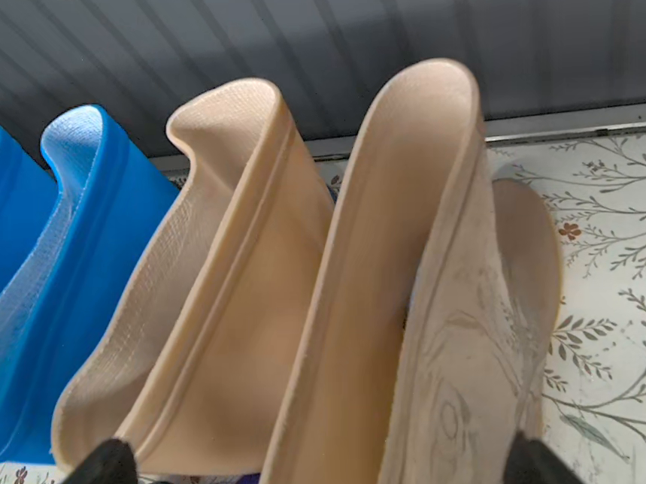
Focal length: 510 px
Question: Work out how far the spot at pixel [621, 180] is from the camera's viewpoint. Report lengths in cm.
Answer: 41.1 cm.

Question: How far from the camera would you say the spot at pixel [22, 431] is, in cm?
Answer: 20.9 cm.

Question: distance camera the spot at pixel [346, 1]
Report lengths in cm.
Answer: 40.6 cm.

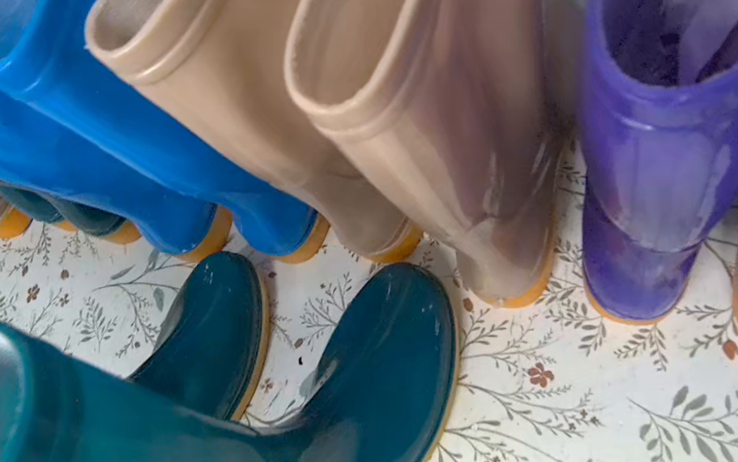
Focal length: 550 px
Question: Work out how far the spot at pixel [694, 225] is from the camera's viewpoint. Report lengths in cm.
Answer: 18.7 cm.

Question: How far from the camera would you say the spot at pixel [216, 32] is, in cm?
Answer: 20.0 cm.

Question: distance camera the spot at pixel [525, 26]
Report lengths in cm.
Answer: 24.2 cm.

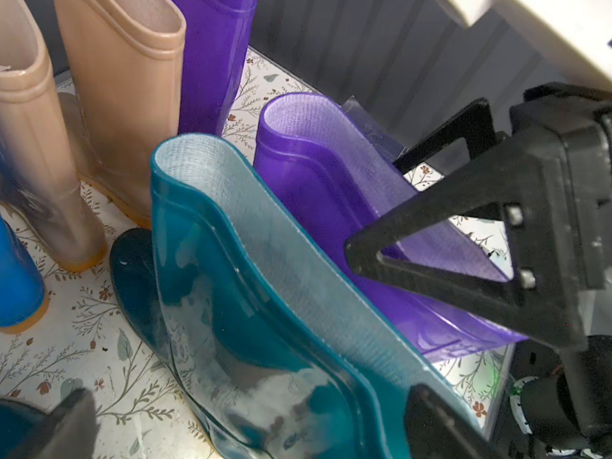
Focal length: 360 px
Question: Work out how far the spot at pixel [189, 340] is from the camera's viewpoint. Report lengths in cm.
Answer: 22.1 cm.

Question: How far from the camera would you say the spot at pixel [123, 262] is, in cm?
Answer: 35.4 cm.

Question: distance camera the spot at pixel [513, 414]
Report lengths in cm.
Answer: 44.5 cm.

